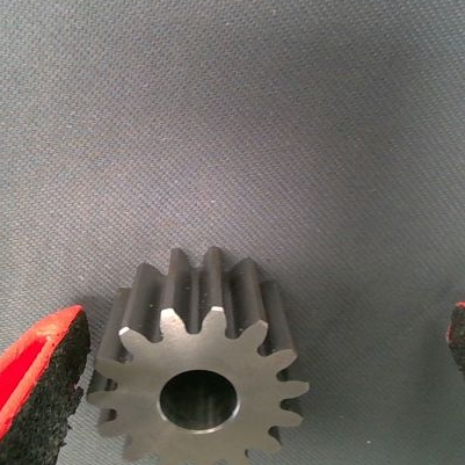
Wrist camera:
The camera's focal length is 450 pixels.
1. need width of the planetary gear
Approx. 0.038 m.
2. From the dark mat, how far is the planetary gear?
Approx. 0.063 m.
